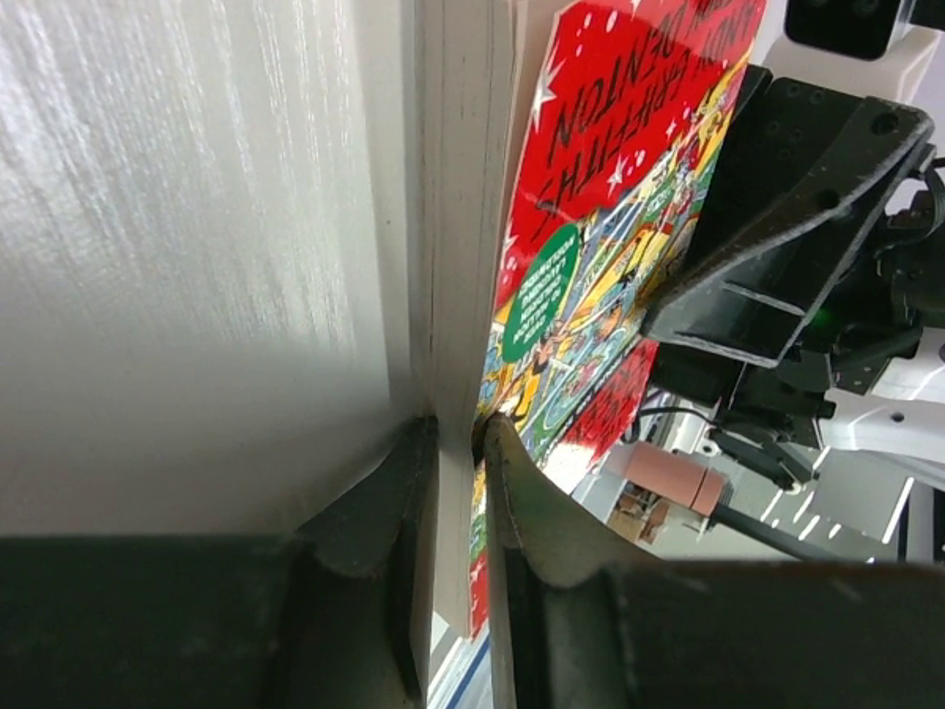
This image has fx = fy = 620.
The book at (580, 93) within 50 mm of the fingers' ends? No.
